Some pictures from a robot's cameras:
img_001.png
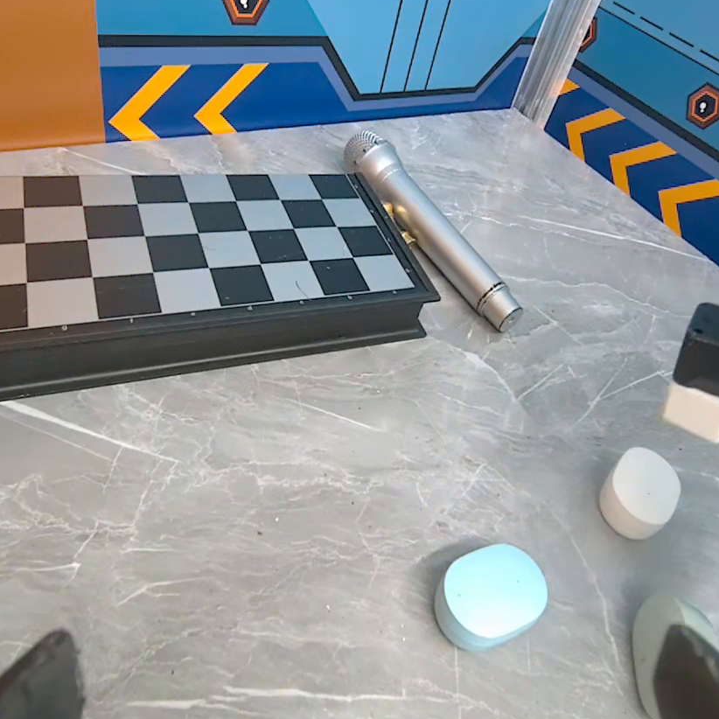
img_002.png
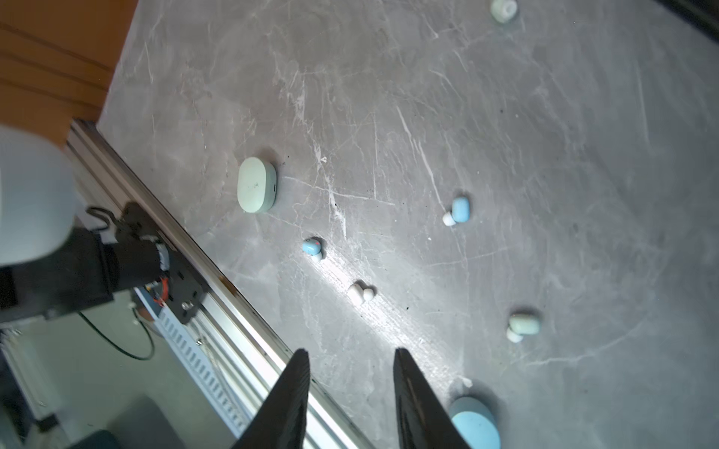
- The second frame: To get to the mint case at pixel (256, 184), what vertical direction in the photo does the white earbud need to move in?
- up
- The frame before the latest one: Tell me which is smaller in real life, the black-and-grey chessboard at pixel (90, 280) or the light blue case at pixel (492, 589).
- the light blue case
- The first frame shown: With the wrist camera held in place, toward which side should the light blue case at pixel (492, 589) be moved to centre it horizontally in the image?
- left
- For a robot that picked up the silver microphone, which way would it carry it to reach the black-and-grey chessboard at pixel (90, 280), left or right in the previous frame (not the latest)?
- left
